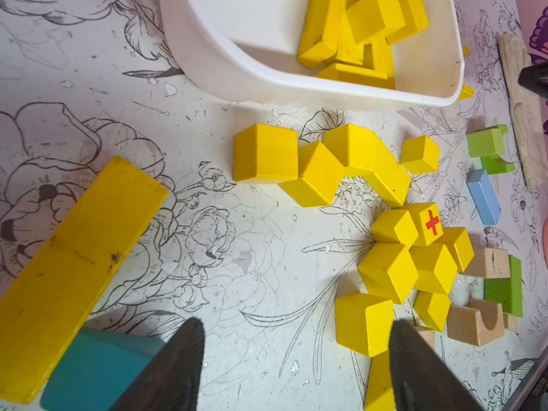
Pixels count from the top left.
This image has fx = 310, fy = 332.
If the teal block at pixel (103, 360) and the yellow block at pixel (9, 357) were packed in a box in reverse order from how the photo shows them, which side would the yellow block at pixel (9, 357) be on, right or left?
Right.
Suppose a grasp at the current spot misses the teal block at pixel (103, 360). Seen from the camera, which side of the teal block at pixel (103, 360) did the empty grasp land on, left or right?
Right.
Drag the yellow block at pixel (9, 357) horizontally toward the nearest side edge of the frame. Which of its sides is at the back, left or right?
Right.
